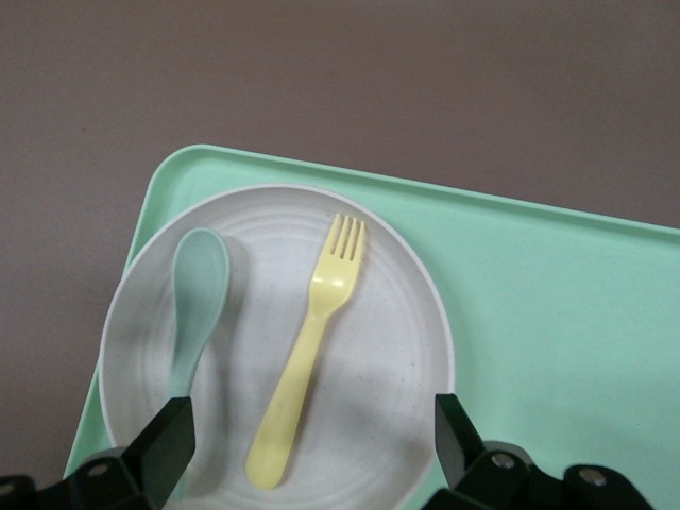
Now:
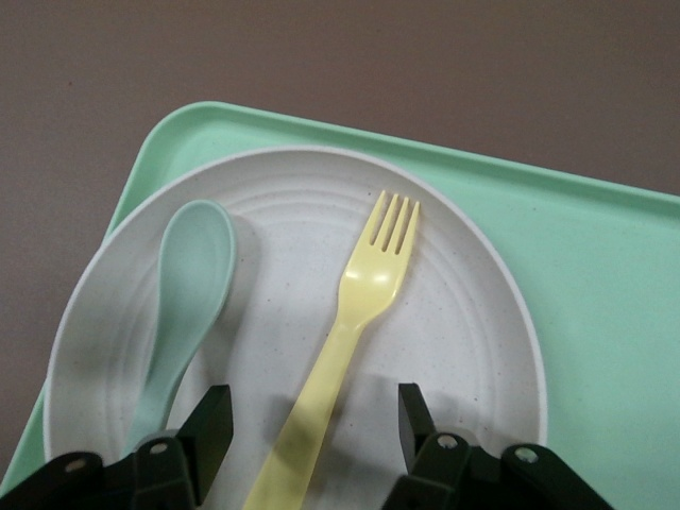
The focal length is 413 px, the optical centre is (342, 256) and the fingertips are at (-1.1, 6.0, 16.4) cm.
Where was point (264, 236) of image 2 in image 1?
[251, 250]
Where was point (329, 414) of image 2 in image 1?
[307, 381]
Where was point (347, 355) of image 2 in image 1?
[318, 338]
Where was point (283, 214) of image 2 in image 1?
[264, 232]
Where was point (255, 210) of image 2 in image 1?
[243, 231]
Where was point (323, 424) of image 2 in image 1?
[303, 389]
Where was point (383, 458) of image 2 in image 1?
[348, 412]
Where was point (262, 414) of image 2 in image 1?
[259, 384]
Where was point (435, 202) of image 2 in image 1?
[375, 223]
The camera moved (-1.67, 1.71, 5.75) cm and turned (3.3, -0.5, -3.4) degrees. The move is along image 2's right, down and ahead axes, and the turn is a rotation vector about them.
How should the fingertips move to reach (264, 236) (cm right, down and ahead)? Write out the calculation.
Same point in image 1: (251, 250)
Lens distortion: small
With the camera's turn undone = (251, 250) rotated by (-3.3, 0.5, 3.4) degrees = (255, 268)
Shift in y = 268 - 236 = 32 px
Pixels from centre = 268 - 256 = 12 px
Depth = (focal length × move down - pixels from centre × move ahead) / shift = (413 × 1.71 - 12 × 5.75) / 32 = (706.23 - 69) / 32 = 637.23 / 32 = 19.9 cm
Right of the camera = (x - centre x) × depth / focal length = (264 - 342) × 19.9 / 413 = -3.8 cm
Down from the camera = (y - centre y) × depth / focal length = (236 - 256) × 19.9 / 413 = -1.0 cm
From the fingertips = (right, down, depth) - fingertips = (-3.8, -1.0, 19.9) - (-1.1, 6.0, 16.4) = (-2.7, -7.0, 3.5) cm
Between the fingers? no
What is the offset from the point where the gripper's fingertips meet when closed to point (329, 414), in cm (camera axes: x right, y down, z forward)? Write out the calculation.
Same point in image 1: (307, 381)
Lens distortion: small
With the camera's turn undone = (307, 381) rotated by (-3.3, 0.5, 3.4) degrees = (302, 405)
Shift in x = 302 - 329 = -27 px
Pixels from centre = 302 - 342 = -40 px
Depth = (focal length × move right - pixels from centre × move ahead) / shift = (413 × (-1.67) - (-40) × 5.75) / (-27) = (-689.71 - (-230)) / (-27) = -459.71 / (-27) = 17.0 cm
Right of the camera = (x - centre x) × depth / focal length = (329 - 342) × 17.0 / 413 = -0.5 cm
Down from the camera = (y - centre y) × depth / focal length = (414 - 256) × 17.0 / 413 = 6.5 cm
From the fingertips = (right, down, depth) - fingertips = (-0.5, 6.5, 17.0) - (-1.1, 6.0, 16.4) = (0.6, 0.5, 0.6) cm
Between the fingers? maybe
